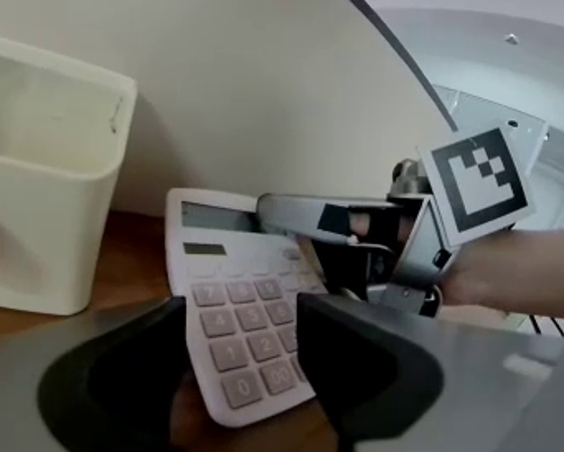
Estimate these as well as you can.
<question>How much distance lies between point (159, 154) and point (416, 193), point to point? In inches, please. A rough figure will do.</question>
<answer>roughly 7 inches</answer>
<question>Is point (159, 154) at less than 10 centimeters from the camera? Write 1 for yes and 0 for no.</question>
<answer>0</answer>
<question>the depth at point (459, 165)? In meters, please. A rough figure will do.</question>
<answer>roughly 0.13 meters</answer>
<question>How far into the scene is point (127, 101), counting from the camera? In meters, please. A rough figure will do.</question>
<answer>roughly 0.10 meters</answer>
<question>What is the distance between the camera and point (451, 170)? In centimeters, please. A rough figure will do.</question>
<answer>roughly 13 centimeters</answer>
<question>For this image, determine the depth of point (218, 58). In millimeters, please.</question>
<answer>roughly 151 millimeters</answer>
